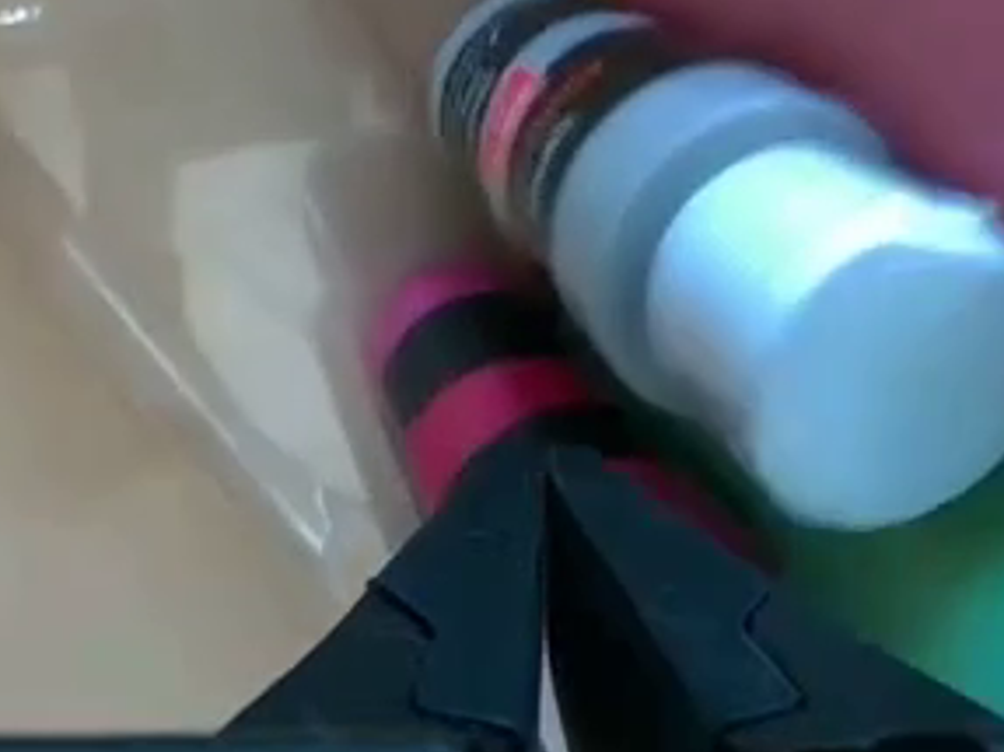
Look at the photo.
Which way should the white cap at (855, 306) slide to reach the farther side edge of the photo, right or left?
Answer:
Left
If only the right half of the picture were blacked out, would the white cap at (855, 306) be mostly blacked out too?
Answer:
Yes
